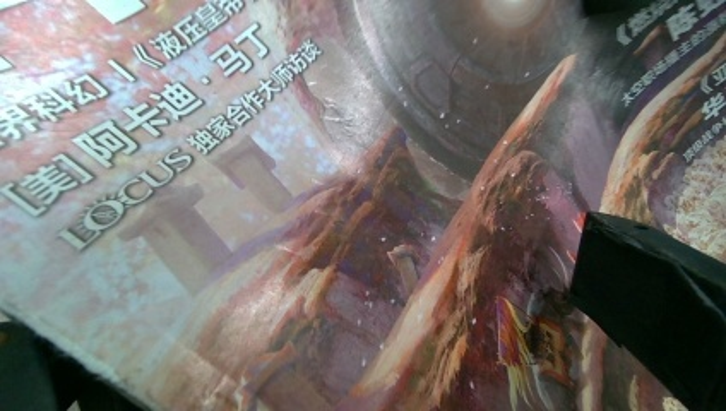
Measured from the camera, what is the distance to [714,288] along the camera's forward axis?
2.25 inches

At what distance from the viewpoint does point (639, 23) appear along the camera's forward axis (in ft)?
0.358
